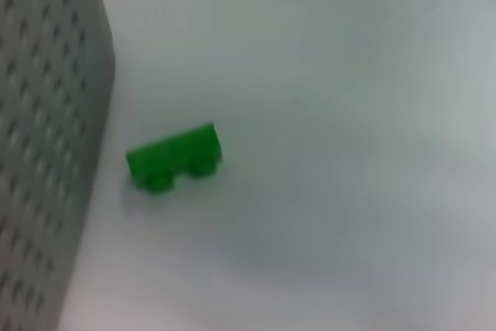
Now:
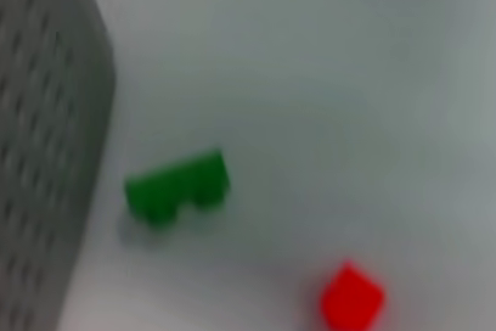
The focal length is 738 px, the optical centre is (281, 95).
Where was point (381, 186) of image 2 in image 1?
[358, 152]
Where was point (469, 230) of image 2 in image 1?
[439, 187]
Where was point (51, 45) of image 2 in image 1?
[57, 26]
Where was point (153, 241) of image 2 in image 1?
[153, 209]
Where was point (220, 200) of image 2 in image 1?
[213, 170]
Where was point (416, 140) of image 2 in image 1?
[389, 109]
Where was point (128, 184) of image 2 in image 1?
[129, 154]
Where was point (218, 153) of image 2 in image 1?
[211, 126]
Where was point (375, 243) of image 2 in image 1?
[354, 203]
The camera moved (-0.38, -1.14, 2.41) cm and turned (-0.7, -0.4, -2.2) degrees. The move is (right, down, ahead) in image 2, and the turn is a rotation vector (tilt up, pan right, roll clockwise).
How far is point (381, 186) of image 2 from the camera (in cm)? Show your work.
Match in image 1: (358, 152)
Lens distortion: small
Without the rotation = (358, 152) rotated by (0.7, 0.4, 2.2) degrees = (361, 146)
Disparity in y = 146 − 186 = -40 px
Pixels from centre = 146 − 95 = 51 px
Depth = (focal length × move down − pixels from centre × move ahead) / disparity = (738 × (-1.14) − 51 × 2.41) / (-40) = (-841.32 − 122.91) / (-40) = -964.23 / (-40) = 24.1 cm
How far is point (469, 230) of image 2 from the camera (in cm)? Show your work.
Match in image 1: (439, 187)
Lens distortion: small
Without the rotation = (439, 187) rotated by (0.7, 0.4, 2.2) degrees = (441, 184)
Disparity in y = 184 − 230 = -46 px
Pixels from centre = 184 − 95 = 89 px
Depth = (focal length × move down − pixels from centre × move ahead) / disparity = (738 × (-1.14) − 89 × 2.41) / (-46) = (-841.32 − 214.49) / (-46) = -1055.81 / (-46) = 23.0 cm
